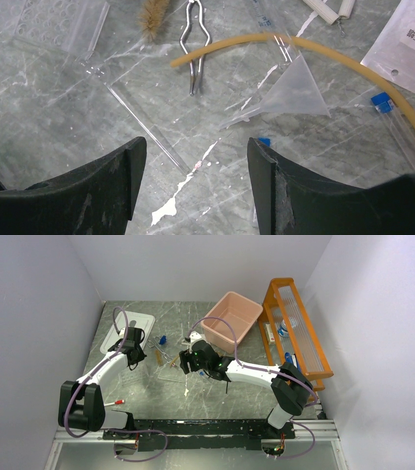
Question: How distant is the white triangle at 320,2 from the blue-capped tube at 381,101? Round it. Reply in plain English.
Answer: Best guess: 0.11m.

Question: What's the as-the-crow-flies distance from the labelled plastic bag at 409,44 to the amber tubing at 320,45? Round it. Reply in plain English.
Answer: 0.08m

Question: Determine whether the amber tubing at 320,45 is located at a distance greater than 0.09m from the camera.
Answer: Yes

